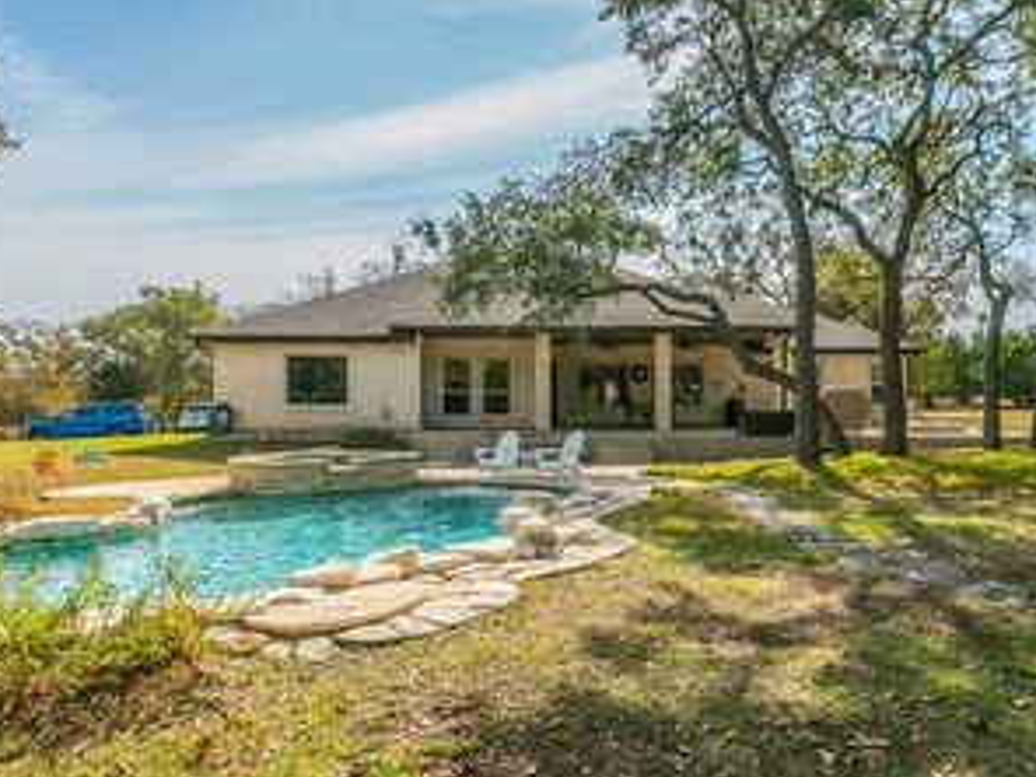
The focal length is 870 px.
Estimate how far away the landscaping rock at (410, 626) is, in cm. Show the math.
Edges: (384, 624), (443, 628)
Actual size ≈ 40.1 cm
Size in the image = √((443 - 384)² + (628 - 624)²) = 59 px
Distance from the camera = focal length · actual size / size in the image = 870 · 40.1 / 59 = 591.3 cm
